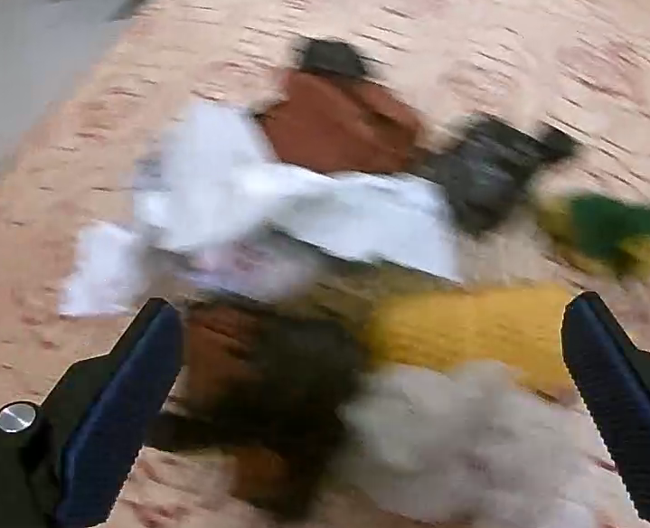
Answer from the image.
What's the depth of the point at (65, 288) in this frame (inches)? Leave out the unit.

10.5

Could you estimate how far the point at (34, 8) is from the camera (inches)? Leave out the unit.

66.9

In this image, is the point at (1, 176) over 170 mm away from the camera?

yep

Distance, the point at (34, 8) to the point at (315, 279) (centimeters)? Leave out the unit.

202.4

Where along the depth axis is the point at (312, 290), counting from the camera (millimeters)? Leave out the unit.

243

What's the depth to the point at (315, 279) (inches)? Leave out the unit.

9.6

